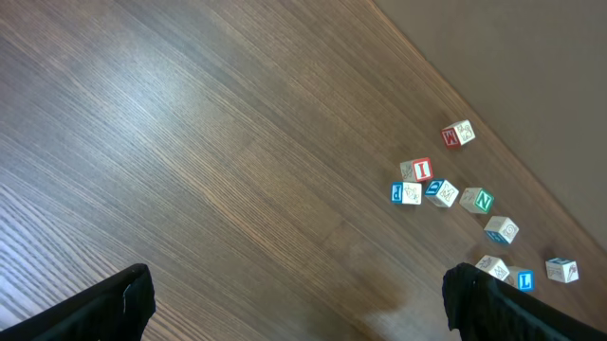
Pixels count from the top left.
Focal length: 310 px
Input: Check: the top cube at pixel (458, 133) lies to the left of the end effector? Write 1 for yes and 0 for no.
Output: 0
Input: Along the direction of approach, how far does the top cube at pixel (458, 133) lie ahead of the tips? Reply in plain English.
Output: 14.5 inches.
